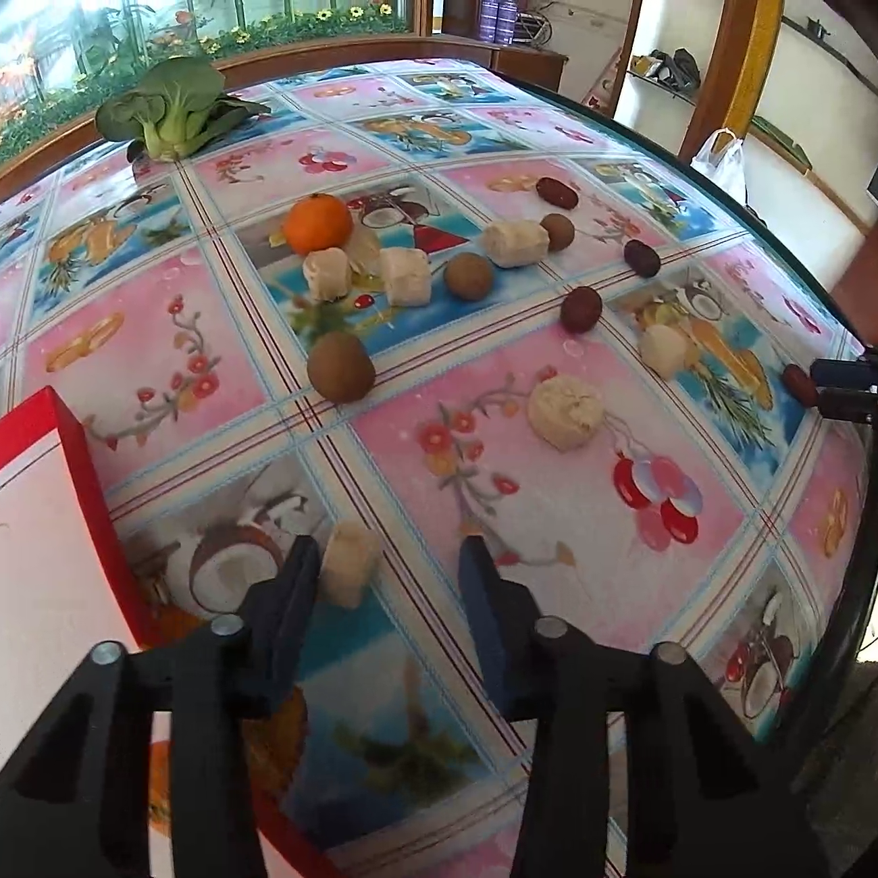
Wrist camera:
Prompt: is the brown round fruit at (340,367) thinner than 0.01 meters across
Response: no

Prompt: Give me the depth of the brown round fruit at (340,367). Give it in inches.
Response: 5.5 inches

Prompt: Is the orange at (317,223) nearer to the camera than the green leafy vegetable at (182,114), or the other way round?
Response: the orange

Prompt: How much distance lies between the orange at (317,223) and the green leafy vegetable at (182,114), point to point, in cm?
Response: 24.3 centimeters

